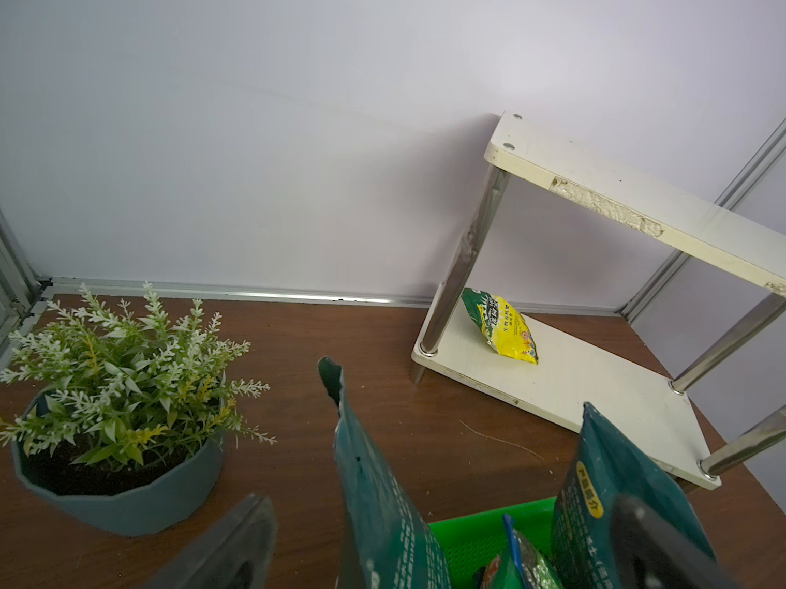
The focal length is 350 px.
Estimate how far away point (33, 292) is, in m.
0.470
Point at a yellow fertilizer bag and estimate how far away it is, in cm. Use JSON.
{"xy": [503, 327], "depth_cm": 55.2}
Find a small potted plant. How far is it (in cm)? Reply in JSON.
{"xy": [113, 439], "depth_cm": 22.4}
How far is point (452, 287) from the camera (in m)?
0.465
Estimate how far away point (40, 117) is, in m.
0.377
